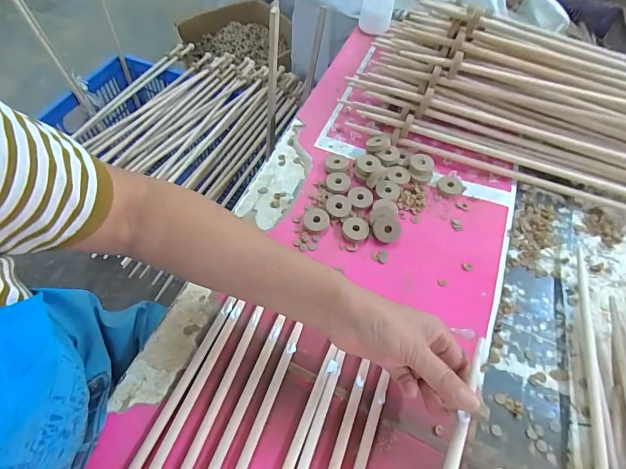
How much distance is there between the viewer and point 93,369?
1.216ft

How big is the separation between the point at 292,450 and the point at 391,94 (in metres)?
0.505

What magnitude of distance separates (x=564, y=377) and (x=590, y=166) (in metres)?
0.300

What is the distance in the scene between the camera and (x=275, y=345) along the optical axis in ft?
1.356

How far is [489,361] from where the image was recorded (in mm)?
436

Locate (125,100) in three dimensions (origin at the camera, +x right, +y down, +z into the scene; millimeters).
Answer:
(-580, -412, 1117)

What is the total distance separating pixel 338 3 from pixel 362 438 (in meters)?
0.825

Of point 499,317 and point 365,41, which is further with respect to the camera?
point 365,41

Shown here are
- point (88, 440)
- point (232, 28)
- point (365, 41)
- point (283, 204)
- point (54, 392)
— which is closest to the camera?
point (54, 392)

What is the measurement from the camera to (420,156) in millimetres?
567

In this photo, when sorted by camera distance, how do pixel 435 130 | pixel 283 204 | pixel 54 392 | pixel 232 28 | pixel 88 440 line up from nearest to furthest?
pixel 54 392 → pixel 88 440 → pixel 283 204 → pixel 435 130 → pixel 232 28

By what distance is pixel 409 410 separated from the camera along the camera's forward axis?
0.399 metres

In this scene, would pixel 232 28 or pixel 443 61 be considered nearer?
pixel 443 61

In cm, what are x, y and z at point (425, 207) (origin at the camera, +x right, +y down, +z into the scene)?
(15.6, -3.8, 53.8)

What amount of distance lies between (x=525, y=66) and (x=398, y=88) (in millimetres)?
173

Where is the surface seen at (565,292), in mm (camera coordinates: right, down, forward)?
(314, 72, 488)

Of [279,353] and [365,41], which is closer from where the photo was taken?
[279,353]

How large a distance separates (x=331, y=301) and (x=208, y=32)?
1412 mm

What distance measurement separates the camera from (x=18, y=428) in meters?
0.205

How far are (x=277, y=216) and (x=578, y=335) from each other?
0.392m

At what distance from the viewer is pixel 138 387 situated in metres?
0.383

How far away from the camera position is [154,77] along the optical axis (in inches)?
42.74

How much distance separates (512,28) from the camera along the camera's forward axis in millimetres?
553
